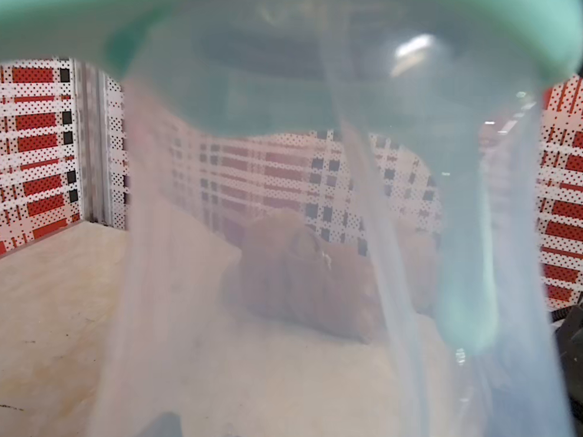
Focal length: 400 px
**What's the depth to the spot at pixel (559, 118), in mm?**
Close to 546 mm.

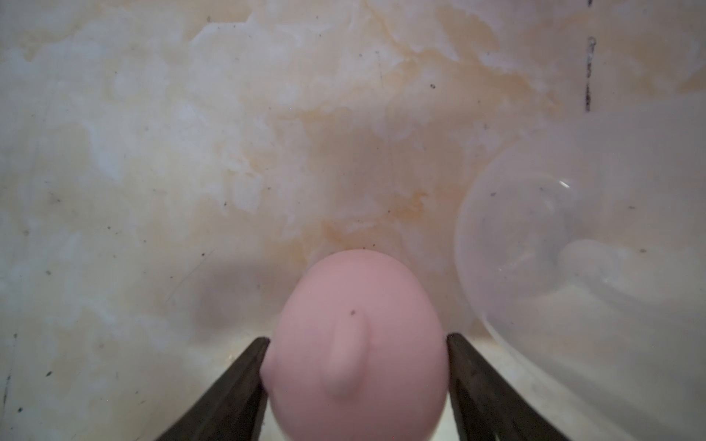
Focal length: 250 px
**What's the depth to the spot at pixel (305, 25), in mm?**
Close to 112 mm.

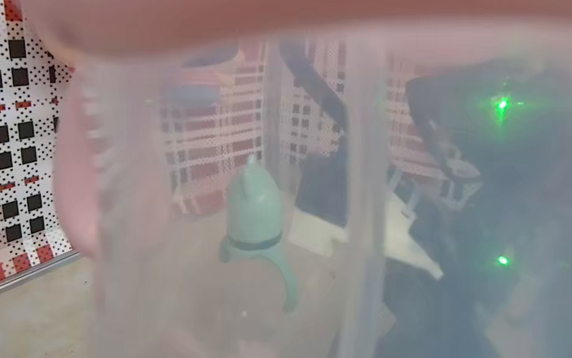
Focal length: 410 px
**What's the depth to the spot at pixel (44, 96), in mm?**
Close to 580 mm.

